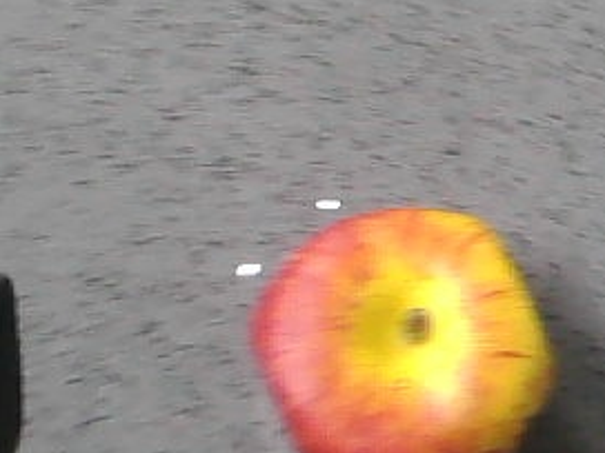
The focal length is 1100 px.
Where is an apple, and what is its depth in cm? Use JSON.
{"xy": [403, 347], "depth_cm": 23.7}
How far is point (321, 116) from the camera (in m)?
0.33
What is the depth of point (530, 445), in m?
0.29
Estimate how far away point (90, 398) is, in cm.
28.4
